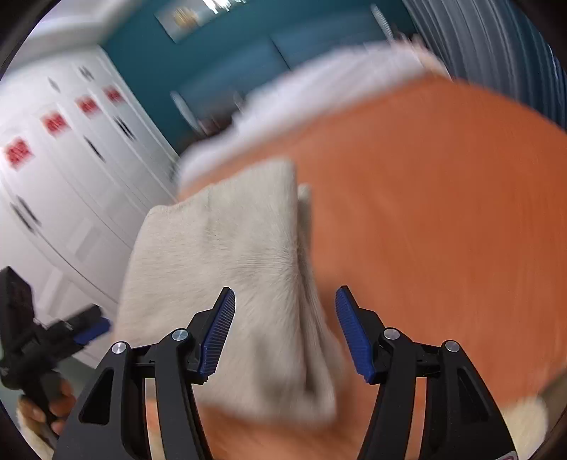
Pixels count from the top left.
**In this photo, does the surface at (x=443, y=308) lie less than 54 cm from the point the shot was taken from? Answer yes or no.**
Yes

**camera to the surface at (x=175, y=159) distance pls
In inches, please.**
77.1 in

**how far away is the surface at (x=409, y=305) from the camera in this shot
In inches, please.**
9.9 in

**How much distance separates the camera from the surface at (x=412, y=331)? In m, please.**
0.227 m

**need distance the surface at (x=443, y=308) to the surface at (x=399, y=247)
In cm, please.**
12.6 cm

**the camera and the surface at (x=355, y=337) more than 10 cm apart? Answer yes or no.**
No

